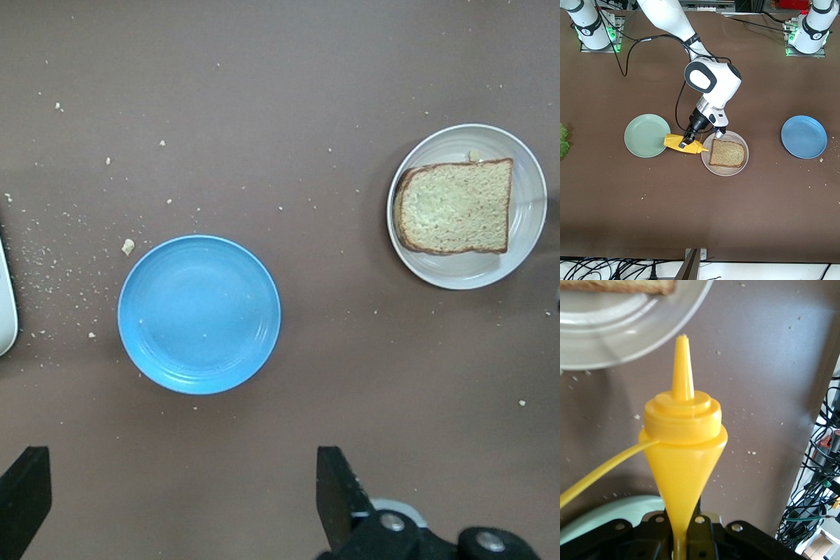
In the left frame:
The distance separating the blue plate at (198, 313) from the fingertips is 41 centimeters.
